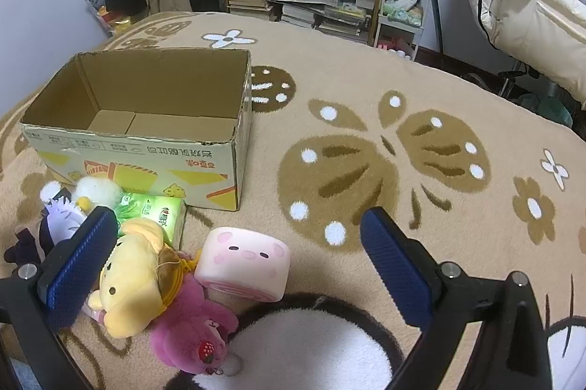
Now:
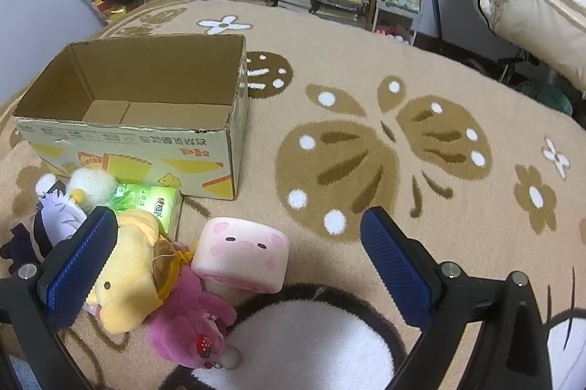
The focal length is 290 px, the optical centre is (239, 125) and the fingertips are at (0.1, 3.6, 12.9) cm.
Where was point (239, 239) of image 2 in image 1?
[242, 248]
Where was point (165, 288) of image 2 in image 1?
[170, 294]
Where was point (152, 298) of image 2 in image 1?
[156, 304]
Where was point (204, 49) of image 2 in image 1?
[209, 63]
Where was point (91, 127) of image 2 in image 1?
[98, 137]
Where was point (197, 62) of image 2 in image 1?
[203, 76]
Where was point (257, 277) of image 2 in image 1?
[259, 285]
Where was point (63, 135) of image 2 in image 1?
[70, 143]
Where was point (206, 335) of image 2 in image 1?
[208, 342]
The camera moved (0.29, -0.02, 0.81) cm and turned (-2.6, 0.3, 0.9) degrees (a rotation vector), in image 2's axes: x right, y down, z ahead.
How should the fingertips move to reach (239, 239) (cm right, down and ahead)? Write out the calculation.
Match in image 1: (242, 248)
Lens distortion: small
Corrected for the turn = (242, 248) rotated by (2.6, -0.3, -0.9) degrees = (242, 233)
Shift in y = 233 - 239 = -6 px, too small to triangulate
Estimated depth ≈ 22.0 cm
Right of the camera ≈ 0.0 cm
Down from the camera ≈ 9.2 cm
Offset = (right, down, depth) - fingertips = (0.0, 9.2, 22.0) - (0.1, 3.6, 12.9) = (-0.1, 5.6, 9.1) cm
Is that point where the fingertips would close? no
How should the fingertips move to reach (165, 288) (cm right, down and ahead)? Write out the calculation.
Match in image 1: (170, 294)
Lens distortion: too large to triangulate
Estimated depth ≈ 18.9 cm
Right of the camera ≈ -5.6 cm
Down from the camera ≈ 12.3 cm
Offset = (right, down, depth) - fingertips = (-5.6, 12.3, 18.9) - (0.1, 3.6, 12.9) = (-5.7, 8.7, 6.0) cm
Is that point where the fingertips would close? no
